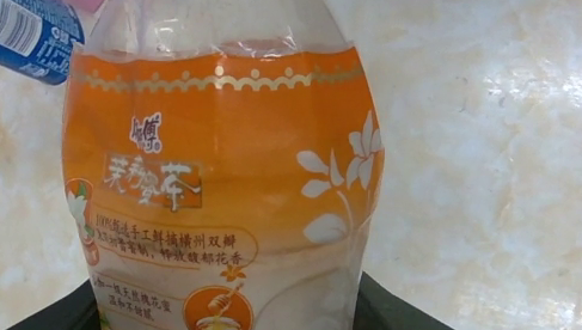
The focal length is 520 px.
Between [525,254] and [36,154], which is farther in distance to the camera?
[36,154]

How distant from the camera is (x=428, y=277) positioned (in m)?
0.315

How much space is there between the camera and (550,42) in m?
0.320

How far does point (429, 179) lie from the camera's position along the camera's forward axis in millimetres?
324

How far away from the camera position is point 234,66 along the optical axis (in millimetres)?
76

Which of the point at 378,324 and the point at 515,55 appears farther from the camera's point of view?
the point at 515,55

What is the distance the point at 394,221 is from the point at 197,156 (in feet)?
0.863

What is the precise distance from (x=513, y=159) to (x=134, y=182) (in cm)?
28.0

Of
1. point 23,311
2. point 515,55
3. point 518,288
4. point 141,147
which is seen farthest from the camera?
point 23,311

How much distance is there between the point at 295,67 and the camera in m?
0.079

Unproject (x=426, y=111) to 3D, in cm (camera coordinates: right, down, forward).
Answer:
(8.1, -3.2, 33.1)

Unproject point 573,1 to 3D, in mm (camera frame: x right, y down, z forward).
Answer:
(160, -93, 321)

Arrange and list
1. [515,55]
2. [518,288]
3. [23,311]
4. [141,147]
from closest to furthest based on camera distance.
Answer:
[141,147] → [518,288] → [515,55] → [23,311]

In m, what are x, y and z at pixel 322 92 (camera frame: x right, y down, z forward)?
(0.004, -0.011, 0.080)

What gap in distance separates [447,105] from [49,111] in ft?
0.990

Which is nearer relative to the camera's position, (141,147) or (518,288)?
(141,147)

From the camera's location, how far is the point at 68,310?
9.2cm

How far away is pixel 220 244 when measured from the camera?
0.256ft

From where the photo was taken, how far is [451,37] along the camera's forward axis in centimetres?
33.5

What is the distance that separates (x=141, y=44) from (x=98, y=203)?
0.027m

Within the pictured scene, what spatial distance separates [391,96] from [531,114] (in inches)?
3.13

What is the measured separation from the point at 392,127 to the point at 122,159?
0.889 ft

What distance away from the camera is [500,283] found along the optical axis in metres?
0.305
